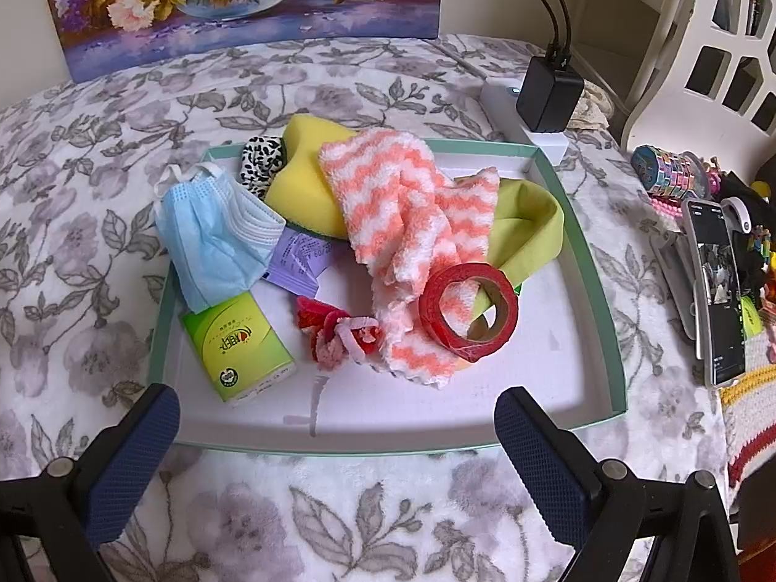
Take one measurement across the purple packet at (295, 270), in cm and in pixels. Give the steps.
Physical size ~ 3.8 cm
Endpoints: (287, 290), (311, 236)
Apparent size = sqrt((311 - 287)**2 + (290 - 236)**2) = 59 px
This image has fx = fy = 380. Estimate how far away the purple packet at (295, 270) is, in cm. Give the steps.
Distance = focal length * physical size / apparent size = 380 * 3.8 / 59 = 24.5 cm
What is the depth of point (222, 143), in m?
0.35
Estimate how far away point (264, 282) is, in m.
0.26
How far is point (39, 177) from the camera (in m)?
0.34
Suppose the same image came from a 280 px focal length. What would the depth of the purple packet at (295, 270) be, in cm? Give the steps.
Distance = focal length * physical size / apparent size = 280 * 3.8 / 59 = 18.0 cm
